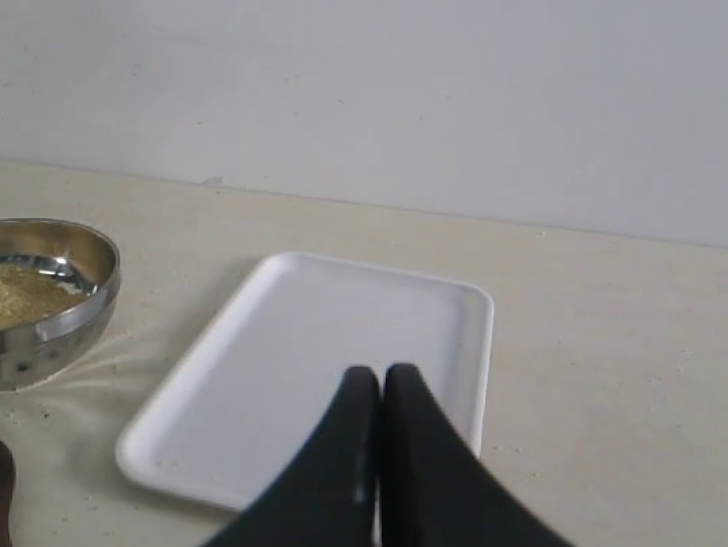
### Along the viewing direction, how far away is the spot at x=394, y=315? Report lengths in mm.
525mm

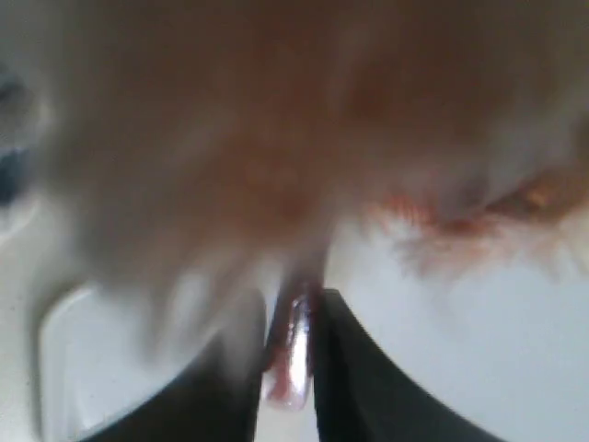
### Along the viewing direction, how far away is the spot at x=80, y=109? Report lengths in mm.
251mm

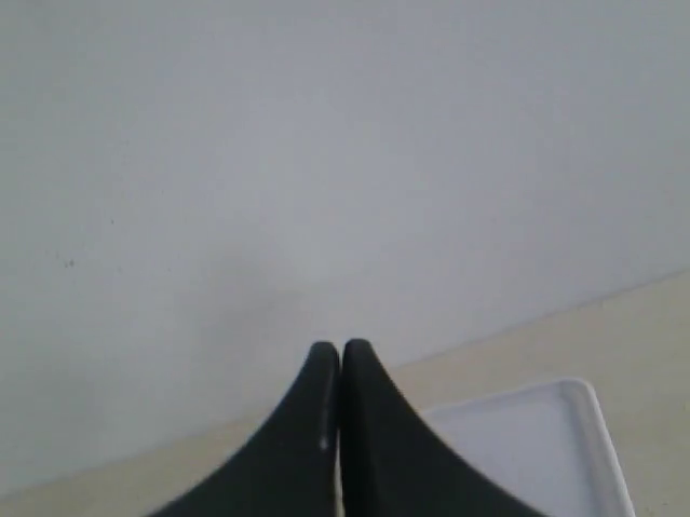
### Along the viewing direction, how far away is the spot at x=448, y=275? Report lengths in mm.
679mm

